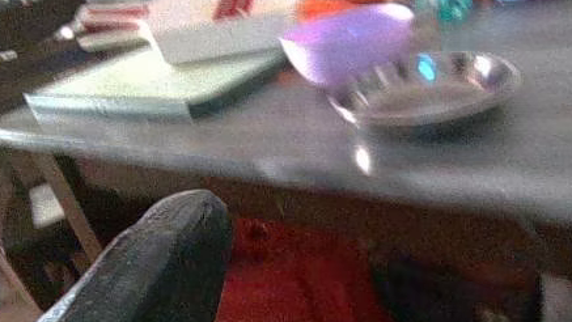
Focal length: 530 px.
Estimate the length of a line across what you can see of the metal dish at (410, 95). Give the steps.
Actual size ≈ 14.3 cm
Opposite edges: (339, 113), (516, 69)
Size in pixels = √((516 − 339)² + (113 − 69)²) = 182 px
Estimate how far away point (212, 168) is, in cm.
46.4
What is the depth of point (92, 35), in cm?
75.4
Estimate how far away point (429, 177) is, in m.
0.355
